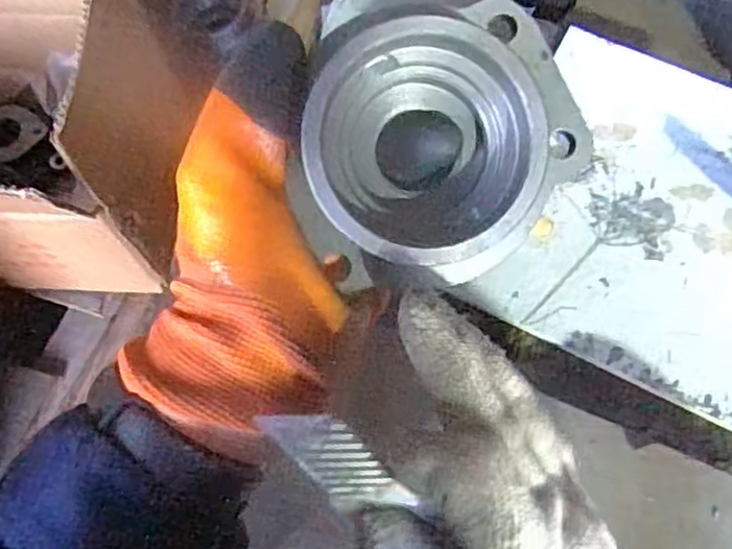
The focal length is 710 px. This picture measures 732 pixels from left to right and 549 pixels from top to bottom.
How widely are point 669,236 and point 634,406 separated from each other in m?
0.15

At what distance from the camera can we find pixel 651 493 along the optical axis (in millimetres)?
765

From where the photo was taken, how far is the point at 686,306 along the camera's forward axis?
0.55m

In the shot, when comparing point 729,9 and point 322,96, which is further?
point 729,9

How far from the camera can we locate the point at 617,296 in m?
0.56

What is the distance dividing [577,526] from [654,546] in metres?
0.64

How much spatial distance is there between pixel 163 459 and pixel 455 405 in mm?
107

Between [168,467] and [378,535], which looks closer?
[378,535]

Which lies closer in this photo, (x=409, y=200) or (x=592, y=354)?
(x=409, y=200)

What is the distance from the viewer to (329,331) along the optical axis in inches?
9.84

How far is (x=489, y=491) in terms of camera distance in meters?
0.19

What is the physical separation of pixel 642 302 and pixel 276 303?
40.4 centimetres

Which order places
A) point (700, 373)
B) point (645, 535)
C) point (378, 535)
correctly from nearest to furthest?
point (378, 535), point (700, 373), point (645, 535)

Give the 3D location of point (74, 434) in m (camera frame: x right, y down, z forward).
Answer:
(-0.094, 0.052, 0.235)

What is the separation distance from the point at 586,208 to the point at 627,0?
0.62 metres

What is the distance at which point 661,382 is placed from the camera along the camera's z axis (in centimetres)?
53.0

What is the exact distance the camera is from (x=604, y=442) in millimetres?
788

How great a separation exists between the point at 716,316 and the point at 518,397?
393 mm

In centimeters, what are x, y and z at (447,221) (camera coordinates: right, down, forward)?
(3.1, -2.0, 26.4)

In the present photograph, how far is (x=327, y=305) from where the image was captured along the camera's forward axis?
24.9cm

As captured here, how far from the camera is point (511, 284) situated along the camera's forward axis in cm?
56.1

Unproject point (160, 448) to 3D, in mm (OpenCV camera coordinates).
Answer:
(-70, 60, 248)

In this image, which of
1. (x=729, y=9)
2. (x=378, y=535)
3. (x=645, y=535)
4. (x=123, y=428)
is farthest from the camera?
(x=729, y=9)
